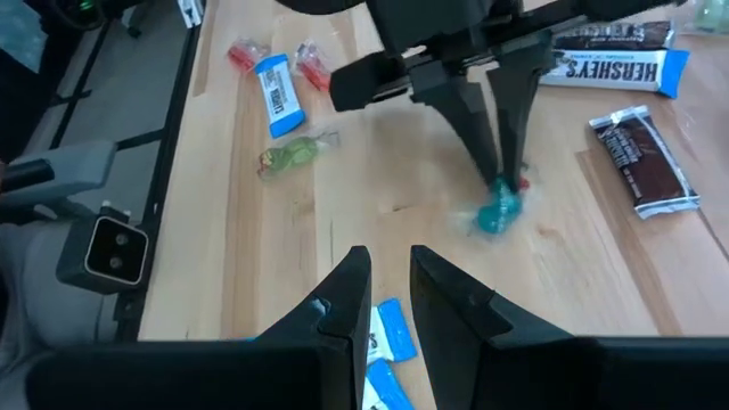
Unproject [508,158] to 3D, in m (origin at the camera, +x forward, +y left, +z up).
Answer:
(0.215, -0.085, 0.025)

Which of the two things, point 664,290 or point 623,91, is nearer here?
point 664,290

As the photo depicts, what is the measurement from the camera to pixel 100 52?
2368mm

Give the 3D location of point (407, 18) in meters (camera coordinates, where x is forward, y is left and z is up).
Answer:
(0.157, -0.019, 0.078)

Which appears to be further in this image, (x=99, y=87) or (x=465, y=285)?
(x=99, y=87)

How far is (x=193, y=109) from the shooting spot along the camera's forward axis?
37.3 cm

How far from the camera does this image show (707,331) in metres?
0.174

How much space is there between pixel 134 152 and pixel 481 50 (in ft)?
6.291

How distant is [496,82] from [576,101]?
0.294ft

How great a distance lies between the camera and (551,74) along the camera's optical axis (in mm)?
255

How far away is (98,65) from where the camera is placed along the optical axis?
7.511 feet

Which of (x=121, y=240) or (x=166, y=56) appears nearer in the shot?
(x=121, y=240)

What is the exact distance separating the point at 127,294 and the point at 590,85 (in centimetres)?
36.4

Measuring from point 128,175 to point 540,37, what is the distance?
6.144 ft

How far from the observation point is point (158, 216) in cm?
31.6

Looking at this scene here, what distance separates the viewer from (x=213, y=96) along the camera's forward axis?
0.374 m

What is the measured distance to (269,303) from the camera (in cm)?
24.7

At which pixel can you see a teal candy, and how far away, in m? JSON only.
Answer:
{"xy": [499, 213], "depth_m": 0.219}
